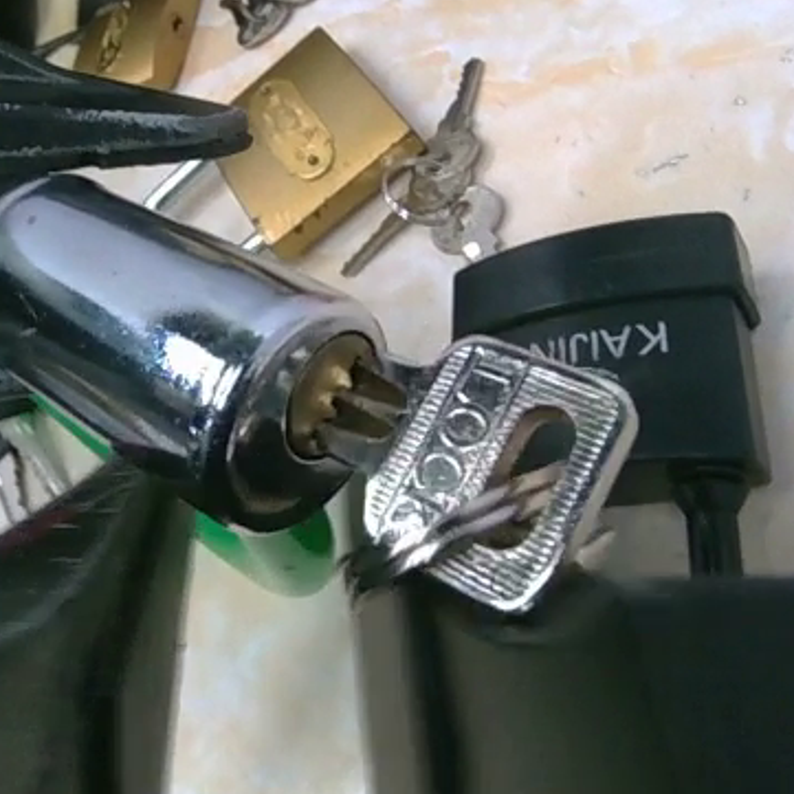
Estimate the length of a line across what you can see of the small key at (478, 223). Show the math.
True size ≈ 1.8 cm
Edge pixels: (452, 254), (500, 199)
Apparent size = √((500 - 452)² + (254 - 199)²) = 73 px
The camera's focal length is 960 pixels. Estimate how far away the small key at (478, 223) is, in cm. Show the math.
Depth = focal length × true size / apparent size = 960 × 1.8 / 73 = 23.7 cm
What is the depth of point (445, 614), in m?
0.068
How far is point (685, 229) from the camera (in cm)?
17.4
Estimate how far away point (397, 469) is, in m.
0.075
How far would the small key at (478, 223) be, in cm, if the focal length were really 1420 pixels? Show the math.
Depth = focal length × true size / apparent size = 1420 × 1.8 / 73 = 35.0 cm
